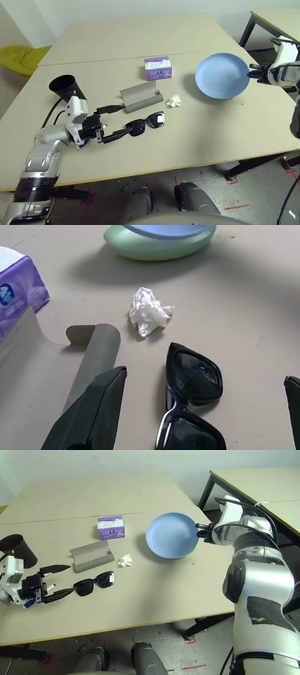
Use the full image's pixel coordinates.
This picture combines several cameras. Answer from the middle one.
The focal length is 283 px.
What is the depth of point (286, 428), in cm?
22.8
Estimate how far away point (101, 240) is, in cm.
52.2
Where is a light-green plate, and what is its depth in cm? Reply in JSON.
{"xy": [159, 245], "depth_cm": 42.0}
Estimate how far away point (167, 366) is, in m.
0.25
